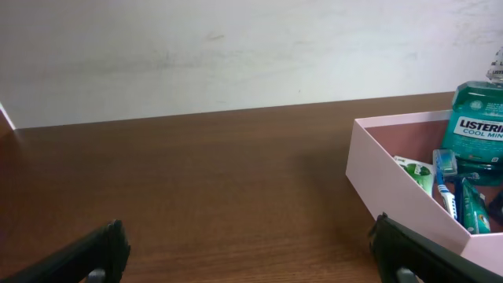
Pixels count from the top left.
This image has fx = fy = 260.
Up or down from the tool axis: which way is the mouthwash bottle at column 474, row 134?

Shift down.

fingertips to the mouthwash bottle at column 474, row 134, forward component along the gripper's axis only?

The mouthwash bottle at column 474, row 134: 224 millimetres.

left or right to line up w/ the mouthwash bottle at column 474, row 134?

The mouthwash bottle at column 474, row 134? right.

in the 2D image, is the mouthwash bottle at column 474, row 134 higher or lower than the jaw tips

The mouthwash bottle at column 474, row 134 is higher in the 2D image.

